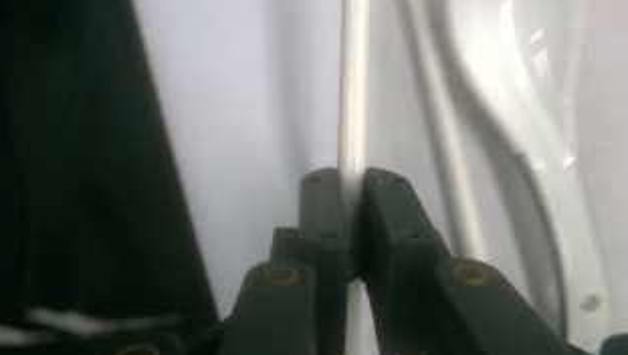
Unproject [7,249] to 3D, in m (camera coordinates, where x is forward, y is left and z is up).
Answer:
(0.170, 0.120, -0.028)

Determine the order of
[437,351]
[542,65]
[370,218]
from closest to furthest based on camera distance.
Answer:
[437,351], [370,218], [542,65]

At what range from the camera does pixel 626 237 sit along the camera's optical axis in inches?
5.76

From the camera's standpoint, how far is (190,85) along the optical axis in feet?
0.44

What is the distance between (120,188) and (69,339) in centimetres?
7.0

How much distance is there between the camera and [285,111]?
0.14 metres

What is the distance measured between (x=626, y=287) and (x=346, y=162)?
0.12 metres

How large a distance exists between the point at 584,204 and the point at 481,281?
8.5 centimetres

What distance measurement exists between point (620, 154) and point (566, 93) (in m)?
0.03

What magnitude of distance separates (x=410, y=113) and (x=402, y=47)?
0.071 feet

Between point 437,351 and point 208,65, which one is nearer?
point 437,351

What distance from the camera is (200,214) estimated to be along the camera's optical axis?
0.439 ft

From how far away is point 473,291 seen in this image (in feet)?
0.21

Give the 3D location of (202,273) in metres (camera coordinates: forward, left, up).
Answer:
(0.134, 0.034, -0.029)

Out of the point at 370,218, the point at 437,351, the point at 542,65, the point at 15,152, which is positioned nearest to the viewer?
the point at 437,351

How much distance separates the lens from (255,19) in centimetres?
13.6

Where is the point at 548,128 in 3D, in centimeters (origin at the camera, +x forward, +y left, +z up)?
(13.1, -7.0, 1.5)

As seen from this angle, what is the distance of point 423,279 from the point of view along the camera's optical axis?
2.83 inches

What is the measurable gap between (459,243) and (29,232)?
16.1 centimetres

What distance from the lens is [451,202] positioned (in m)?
0.14

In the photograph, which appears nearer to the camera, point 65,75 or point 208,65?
point 208,65

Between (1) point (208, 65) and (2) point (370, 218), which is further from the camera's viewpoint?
(1) point (208, 65)

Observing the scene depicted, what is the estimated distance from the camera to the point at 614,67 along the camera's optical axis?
0.15 m
